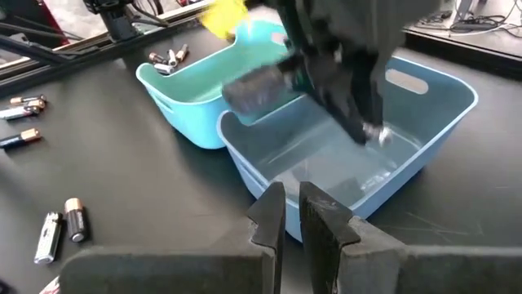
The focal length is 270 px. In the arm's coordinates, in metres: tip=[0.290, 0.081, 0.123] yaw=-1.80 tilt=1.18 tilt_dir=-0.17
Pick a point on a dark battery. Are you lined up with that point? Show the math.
Dark battery: at (75, 211)
Going straight down, the gripper lands: below the picture
Gap right in the picture ~ -0.214 m
Gap up in the picture ~ 0.077 m
Picture right, in the arm's axes = (cos(yaw), sin(yaw)) = (cos(-1.80), sin(-1.80)) = (-0.227, -0.974)
Picture up, in the arm's axes = (-sin(yaw), cos(yaw)) = (0.974, -0.227)
Move = gap right * picture right + gap up * picture up = -0.214 * (-0.227, -0.974) + 0.077 * (0.974, -0.227) = (0.124, 0.191) m
Target = tip + move = (0.290, 0.081) + (0.124, 0.191) = (0.414, 0.272) m
Length of the move = sqrt(0.124**2 + 0.191**2) = 0.228 m
Lined up (within 0.02 m)? 0.228 >= 0.02, so no
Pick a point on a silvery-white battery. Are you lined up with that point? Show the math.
Silvery-white battery: at (50, 235)
Going straight down, the gripper lands: below the picture
Gap right in the picture ~ -0.226 m
Gap up in the picture ~ 0.054 m
Picture right, in the arm's axes = (cos(yaw), sin(yaw)) = (cos(-1.80), sin(-1.80)) = (-0.227, -0.974)
Picture up, in the arm's axes = (-sin(yaw), cos(yaw)) = (0.974, -0.227)
Move = gap right * picture right + gap up * picture up = -0.226 * (-0.227, -0.974) + 0.054 * (0.974, -0.227) = (0.104, 0.208) m
Target = tip + move = (0.290, 0.081) + (0.104, 0.208) = (0.394, 0.289) m
Length of the move = sqrt(0.104**2 + 0.208**2) = 0.233 m
Lined up (within 0.02 m)? 0.233 >= 0.02, so no
